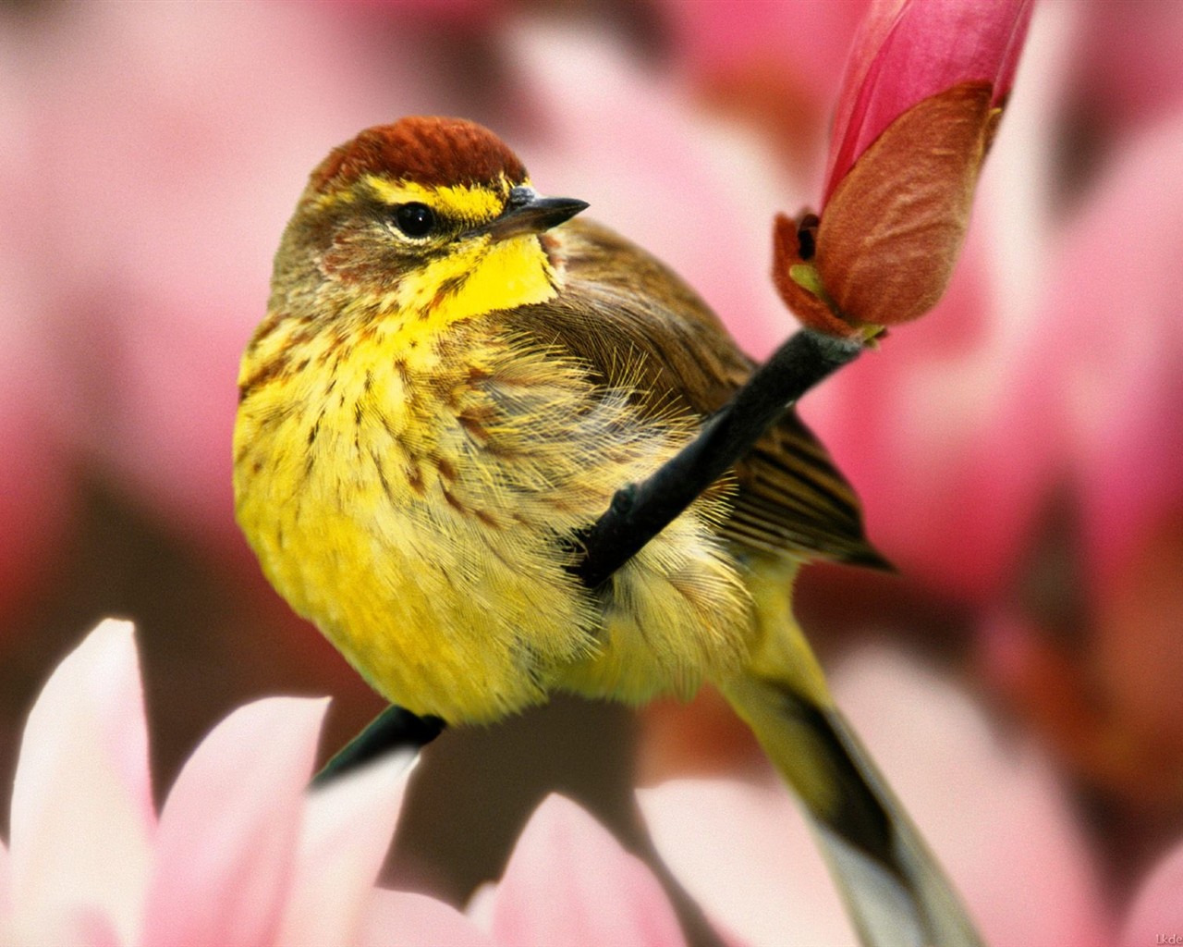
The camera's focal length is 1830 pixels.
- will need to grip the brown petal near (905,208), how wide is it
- 13 mm.
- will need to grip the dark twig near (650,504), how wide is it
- 5 mm.
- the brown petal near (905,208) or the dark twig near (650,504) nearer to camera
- The brown petal.
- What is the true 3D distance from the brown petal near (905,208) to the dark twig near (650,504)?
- 47 mm.
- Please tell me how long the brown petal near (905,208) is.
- 26 mm.
